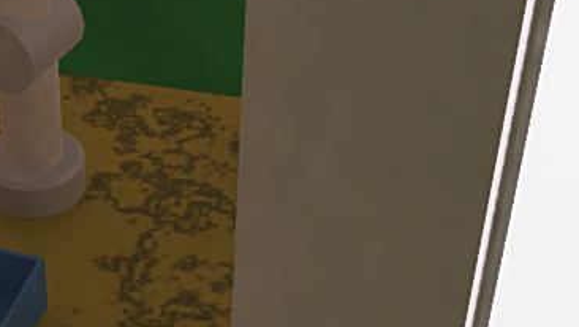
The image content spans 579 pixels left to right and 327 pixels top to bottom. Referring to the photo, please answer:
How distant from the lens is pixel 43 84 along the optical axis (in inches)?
39.28

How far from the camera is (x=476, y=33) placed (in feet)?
1.078

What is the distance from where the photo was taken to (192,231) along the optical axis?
1055mm

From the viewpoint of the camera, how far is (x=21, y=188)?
1.033 m

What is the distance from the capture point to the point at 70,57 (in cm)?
249.5

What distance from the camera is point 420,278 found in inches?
15.42

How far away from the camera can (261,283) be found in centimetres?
61.4

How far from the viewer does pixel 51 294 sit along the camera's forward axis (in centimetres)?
99.5
